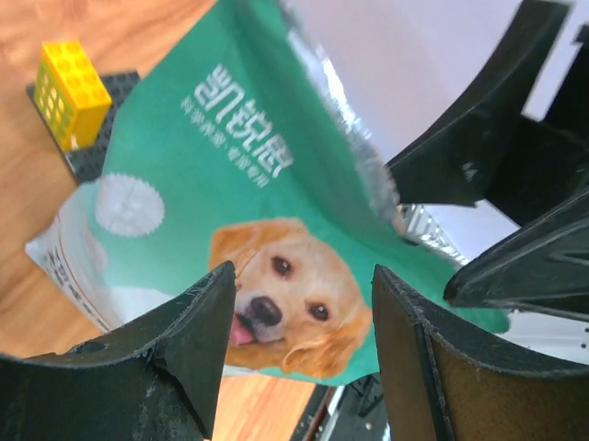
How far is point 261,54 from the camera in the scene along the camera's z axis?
0.574ft

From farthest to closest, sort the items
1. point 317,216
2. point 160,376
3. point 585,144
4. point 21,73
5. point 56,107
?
point 21,73 → point 56,107 → point 317,216 → point 585,144 → point 160,376

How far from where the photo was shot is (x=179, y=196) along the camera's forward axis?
22.4 cm

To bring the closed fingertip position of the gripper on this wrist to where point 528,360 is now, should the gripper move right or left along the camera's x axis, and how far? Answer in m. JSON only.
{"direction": "right", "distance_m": 0.036}

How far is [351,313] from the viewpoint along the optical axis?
233mm

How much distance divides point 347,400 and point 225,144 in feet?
1.640

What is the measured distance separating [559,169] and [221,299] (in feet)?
0.532

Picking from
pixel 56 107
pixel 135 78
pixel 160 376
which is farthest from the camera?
pixel 135 78

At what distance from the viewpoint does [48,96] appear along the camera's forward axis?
39.3 centimetres

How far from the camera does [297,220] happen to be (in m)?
0.222

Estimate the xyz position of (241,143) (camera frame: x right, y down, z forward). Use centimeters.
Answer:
(-2.7, -3.9, 20.6)

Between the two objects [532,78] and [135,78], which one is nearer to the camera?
[532,78]

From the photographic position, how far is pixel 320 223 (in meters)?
0.220

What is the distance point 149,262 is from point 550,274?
0.216m

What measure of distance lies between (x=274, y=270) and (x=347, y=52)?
55.4 cm

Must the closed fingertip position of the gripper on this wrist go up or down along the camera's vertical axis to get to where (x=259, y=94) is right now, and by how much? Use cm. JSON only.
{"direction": "up", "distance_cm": 8.0}

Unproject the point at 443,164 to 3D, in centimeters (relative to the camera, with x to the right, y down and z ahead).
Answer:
(7.4, -2.8, 19.5)

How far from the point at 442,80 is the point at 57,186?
1.860ft

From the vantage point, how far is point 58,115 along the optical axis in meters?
0.396

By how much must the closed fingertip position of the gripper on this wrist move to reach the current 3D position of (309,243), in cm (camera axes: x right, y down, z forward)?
(0.6, -0.6, 7.6)

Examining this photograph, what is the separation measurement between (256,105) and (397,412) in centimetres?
14.8

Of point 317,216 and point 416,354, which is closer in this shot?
point 416,354

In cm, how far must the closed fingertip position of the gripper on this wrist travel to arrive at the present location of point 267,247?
8.4

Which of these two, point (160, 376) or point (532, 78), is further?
point (532, 78)

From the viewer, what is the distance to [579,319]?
145 mm

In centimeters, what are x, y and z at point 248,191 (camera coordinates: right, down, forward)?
(-2.5, -1.6, 21.8)

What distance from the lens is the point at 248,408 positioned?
494mm
